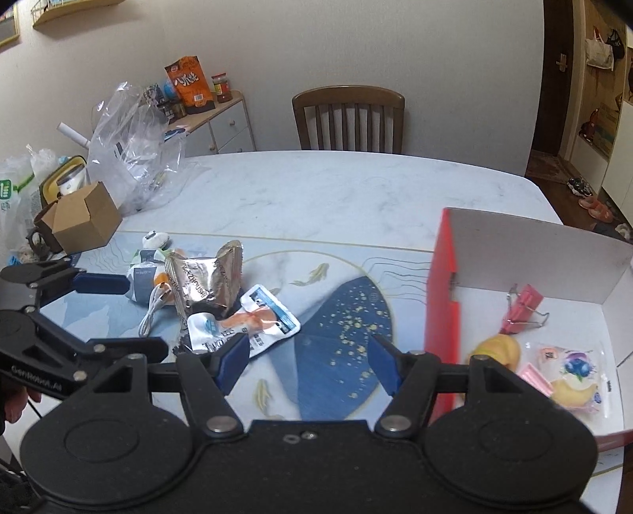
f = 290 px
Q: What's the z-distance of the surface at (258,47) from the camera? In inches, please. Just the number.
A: 37.5
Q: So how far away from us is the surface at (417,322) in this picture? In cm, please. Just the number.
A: 29.8
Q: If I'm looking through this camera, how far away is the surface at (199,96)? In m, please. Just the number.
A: 0.981
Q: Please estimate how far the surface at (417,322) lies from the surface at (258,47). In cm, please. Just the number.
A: 122.5
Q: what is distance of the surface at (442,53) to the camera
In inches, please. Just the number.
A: 31.4
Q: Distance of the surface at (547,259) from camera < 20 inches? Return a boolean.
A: True
